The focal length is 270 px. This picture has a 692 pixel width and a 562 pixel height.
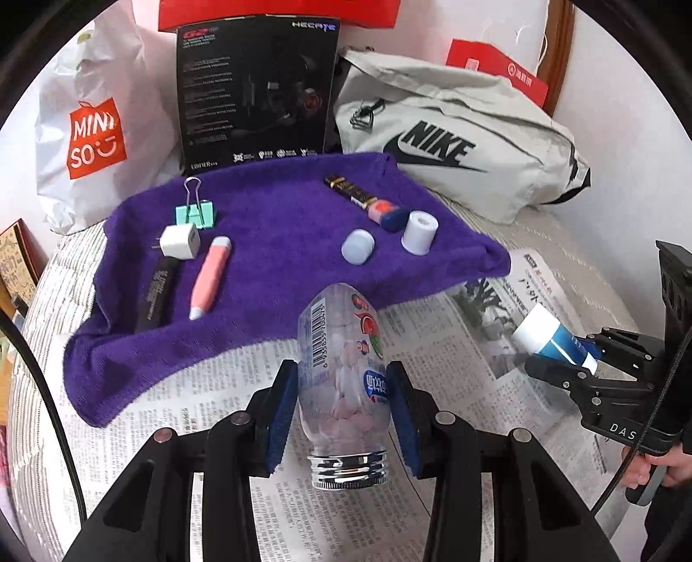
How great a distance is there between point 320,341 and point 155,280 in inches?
6.46

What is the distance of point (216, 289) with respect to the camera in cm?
18.7

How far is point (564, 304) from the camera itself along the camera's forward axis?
23.6 centimetres

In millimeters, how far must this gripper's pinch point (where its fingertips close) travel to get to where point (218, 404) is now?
84

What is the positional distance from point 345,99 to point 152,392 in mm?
420

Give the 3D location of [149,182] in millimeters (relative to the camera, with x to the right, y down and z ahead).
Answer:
(-258, -158, 261)

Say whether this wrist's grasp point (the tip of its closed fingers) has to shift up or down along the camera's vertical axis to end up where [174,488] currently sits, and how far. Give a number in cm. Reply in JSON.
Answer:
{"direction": "down", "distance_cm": 1.6}

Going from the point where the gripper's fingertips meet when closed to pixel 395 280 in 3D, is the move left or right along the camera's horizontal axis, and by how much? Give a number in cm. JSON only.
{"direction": "right", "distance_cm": 3.7}

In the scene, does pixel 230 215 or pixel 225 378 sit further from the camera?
pixel 230 215

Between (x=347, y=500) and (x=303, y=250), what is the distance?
19.5cm

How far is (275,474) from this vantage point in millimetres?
123

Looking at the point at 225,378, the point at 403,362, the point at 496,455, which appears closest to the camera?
the point at 496,455

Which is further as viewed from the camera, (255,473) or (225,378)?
(225,378)

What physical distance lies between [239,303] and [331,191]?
0.613 ft

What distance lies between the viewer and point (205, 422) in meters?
0.136

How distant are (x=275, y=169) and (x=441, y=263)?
0.719 feet

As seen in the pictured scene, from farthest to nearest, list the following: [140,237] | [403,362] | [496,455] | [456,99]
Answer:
[456,99] > [140,237] > [403,362] > [496,455]

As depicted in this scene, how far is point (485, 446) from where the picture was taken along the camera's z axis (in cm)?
6.5

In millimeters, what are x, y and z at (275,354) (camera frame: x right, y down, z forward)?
(-45, 36, 172)

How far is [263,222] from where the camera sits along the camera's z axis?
0.825ft

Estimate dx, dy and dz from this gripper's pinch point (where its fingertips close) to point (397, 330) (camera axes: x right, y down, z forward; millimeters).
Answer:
(42, -13, 66)

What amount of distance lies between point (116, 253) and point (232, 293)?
0.411 ft

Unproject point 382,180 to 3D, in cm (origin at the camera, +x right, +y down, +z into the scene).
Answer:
(5.2, -15.4, 31.5)

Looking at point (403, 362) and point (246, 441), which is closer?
point (246, 441)

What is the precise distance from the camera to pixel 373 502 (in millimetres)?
117

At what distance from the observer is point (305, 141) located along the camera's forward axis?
0.341 m

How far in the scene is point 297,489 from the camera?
0.391ft
